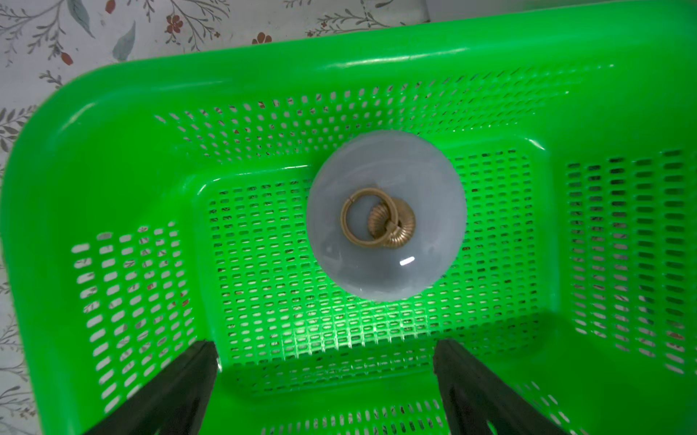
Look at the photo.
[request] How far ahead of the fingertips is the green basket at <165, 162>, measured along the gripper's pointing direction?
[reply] 9 centimeters
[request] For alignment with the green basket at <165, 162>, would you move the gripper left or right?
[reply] left
